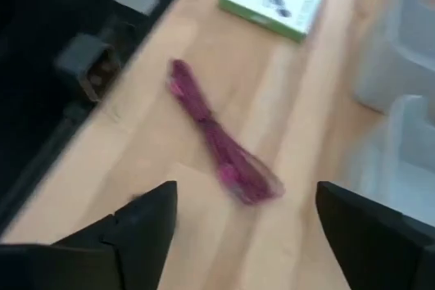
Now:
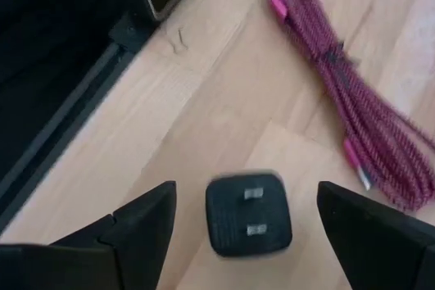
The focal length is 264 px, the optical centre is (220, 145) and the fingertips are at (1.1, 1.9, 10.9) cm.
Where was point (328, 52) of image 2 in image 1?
[207, 116]
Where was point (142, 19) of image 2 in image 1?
[86, 101]
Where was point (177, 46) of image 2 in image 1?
[113, 117]
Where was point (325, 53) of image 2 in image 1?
[205, 117]
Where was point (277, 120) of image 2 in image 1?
[178, 159]
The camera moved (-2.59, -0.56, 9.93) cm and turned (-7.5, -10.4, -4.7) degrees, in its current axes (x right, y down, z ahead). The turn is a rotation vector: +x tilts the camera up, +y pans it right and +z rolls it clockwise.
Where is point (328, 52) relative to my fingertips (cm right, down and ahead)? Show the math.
Match in image 1: (207, 116)
Lens distortion: small
Without the rotation = (207, 116) rotated by (7.5, 10.4, 4.7) degrees = (259, 81)
Shift in x = 259 − 328 = -69 px
Pixels from centre = 259 − 220 = 39 px
Depth = (focal length × move right − pixels from centre × move ahead) / shift = (264 × (-2.59) − 39 × 9.93) / (-69) = (-683.76 − 387.27) / (-69) = -1071.03 / (-69) = 15.5 cm
Right of the camera = (x − centre x) × depth / focal length = (328 − 220) × 15.5 / 264 = 6.3 cm
Down from the camera = (y − centre y) × depth / focal length = (52 − 145) × 15.5 / 264 = -5.5 cm
Offset = (right, down, depth) − fingertips = (6.3, -5.5, 15.5) − (1.1, 1.9, 10.9) = (5.2, -7.4, 4.6) cm
Would the fingertips close on that exact spot? no
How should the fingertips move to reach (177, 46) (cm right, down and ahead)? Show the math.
Match in image 1: (113, 117)
Lens distortion: small
Without the rotation = (113, 117) rotated by (7.5, 10.4, 4.7) degrees = (168, 77)
Shift in y = 77 − 46 = 31 px
Pixels from centre = 77 − 145 = -68 px
Depth = (focal length × move down − pixels from centre × move ahead) / shift = (264 × (-0.56) − (-68) × 9.93) / 31 = (-147.84 − (-675.24)) / 31 = 527.4 / 31 = 17.0 cm
Right of the camera = (x − centre x) × depth / focal length = (177 − 220) × 17.0 / 264 = -2.8 cm
Down from the camera = (y − centre y) × depth / focal length = (46 − 145) × 17.0 / 264 = -6.4 cm
Offset = (right, down, depth) − fingertips = (-2.8, -6.4, 17.0) − (1.1, 1.9, 10.9) = (-3.9, -8.3, 6.1) cm
Would the fingertips close on that exact spot? no
